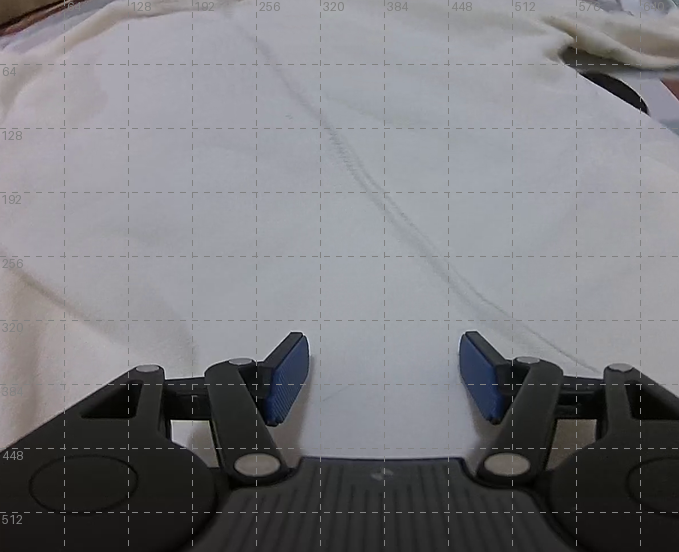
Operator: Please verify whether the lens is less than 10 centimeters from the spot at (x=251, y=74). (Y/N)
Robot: N
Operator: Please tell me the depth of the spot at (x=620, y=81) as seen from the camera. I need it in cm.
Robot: 35.5 centimeters
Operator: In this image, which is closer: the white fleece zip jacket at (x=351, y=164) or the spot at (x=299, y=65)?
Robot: the white fleece zip jacket at (x=351, y=164)
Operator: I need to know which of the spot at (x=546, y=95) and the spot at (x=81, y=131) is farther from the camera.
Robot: the spot at (x=546, y=95)
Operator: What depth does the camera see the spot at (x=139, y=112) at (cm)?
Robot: 25.4 centimeters
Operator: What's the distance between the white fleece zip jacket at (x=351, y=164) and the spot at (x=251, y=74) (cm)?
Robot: 11.3 centimeters
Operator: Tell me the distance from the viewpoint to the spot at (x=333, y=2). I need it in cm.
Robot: 33.4 centimeters
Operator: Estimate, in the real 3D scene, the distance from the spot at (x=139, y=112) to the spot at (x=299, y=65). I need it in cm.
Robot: 12.1 centimeters
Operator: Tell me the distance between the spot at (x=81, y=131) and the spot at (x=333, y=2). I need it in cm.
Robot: 24.6 centimeters
